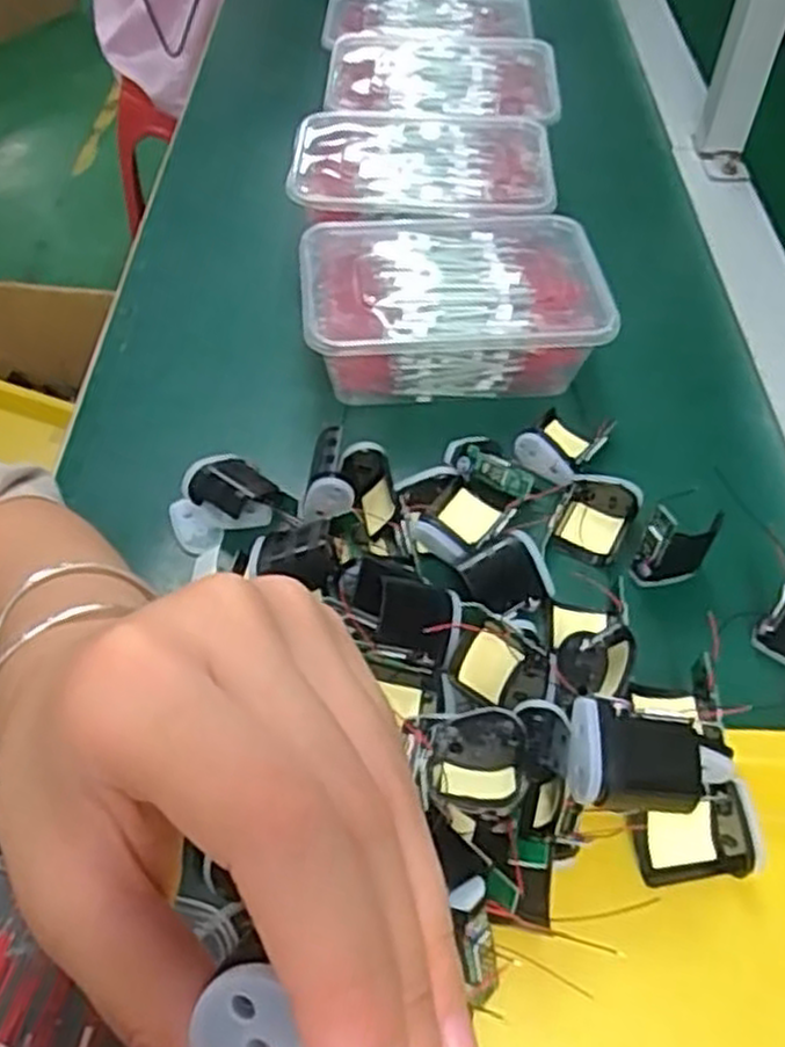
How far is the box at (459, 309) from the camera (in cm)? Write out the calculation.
Edge pixels: (302, 317), (617, 307)
Actual span: about 18.4 cm
Span in the image = sqrt((617 - 302)^2 + (317 - 307)^2) = 315 px
Focal length: about 860 px
Distance from the camera = focal length * actual span / span in the image = 860 * 18.4 / 315 = 50.2 cm
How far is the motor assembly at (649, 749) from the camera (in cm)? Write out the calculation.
Edge pixels: (566, 752), (734, 771)
Actual span: about 6.2 cm
Span in the image = sqrt((734 - 566)^2 + (771 - 752)^2) = 169 px
Distance from the camera = focal length * actual span / span in the image = 860 * 6.2 / 169 = 31.6 cm
